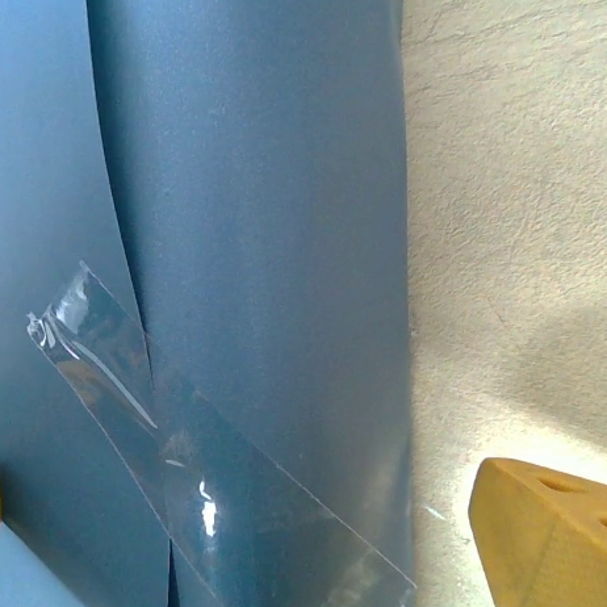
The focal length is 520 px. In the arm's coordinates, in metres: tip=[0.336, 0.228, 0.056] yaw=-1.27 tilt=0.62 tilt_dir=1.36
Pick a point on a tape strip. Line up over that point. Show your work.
Tape strip: pixel (170, 435)
Going straight down, the gripper lands at: (235, 481)
Gap right in the picture ~ -0.002 m
Gap up in the picture ~ 0.015 m
Picture right, in the arm's axes = (cos(yaw), sin(yaw)) = (cos(-1.27), sin(-1.27)) = (0.296, -0.955)
Picture up, in the arm's axes = (-sin(yaw), cos(yaw)) = (0.955, 0.296)
Move = gap right * picture right + gap up * picture up = -0.002 * (0.296, -0.955) + 0.015 * (0.955, 0.296) = (0.014, 0.006) m
New position = tip + move = (0.336, 0.228) + (0.014, 0.006) = (0.350, 0.234) m
Length of the move = sqrt(0.014**2 + 0.006**2) = 0.015 m
Lined up before moving (within 0.02 m)? 0.015 < 0.02, so yes
